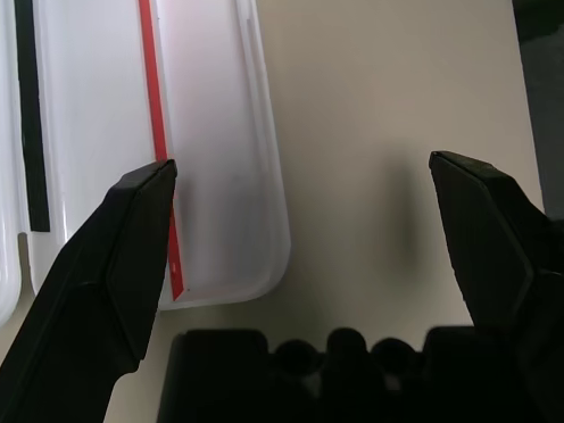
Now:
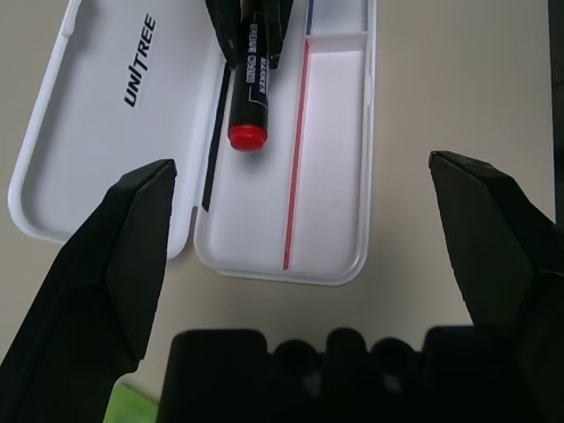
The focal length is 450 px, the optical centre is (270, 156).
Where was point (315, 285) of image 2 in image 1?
[229, 302]
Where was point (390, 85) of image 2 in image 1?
out of view
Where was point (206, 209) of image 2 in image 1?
[45, 230]
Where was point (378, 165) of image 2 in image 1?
[281, 105]
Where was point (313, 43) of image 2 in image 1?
out of view
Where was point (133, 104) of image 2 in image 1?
out of view
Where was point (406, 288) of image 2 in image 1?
[355, 277]
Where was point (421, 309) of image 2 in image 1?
[380, 303]
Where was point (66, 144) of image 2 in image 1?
out of view
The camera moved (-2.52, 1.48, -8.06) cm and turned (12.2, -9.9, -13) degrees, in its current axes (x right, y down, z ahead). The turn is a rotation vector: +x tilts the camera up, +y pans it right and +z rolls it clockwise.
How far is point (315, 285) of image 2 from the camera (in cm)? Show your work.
Same point in image 1: (229, 302)
Lens distortion: small
With the camera's turn undone = (229, 302) rotated by (-12.2, 9.9, 13) degrees = (260, 410)
Parallax in y = 410 - 285 = 125 px
Pixels from centre = 410 - 156 = 254 px
Depth = (focal length * move down - pixels from centre * move ahead) / parallax = (450 * 1.48 - 254 * (-8.06)) / 125 = (666 - (-2047.24)) / 125 = 2713.24 / 125 = 21.7 cm
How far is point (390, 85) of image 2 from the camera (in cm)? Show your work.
Same point in image 1: out of view, so can't triangulate
Estimated depth: about 24.8 cm
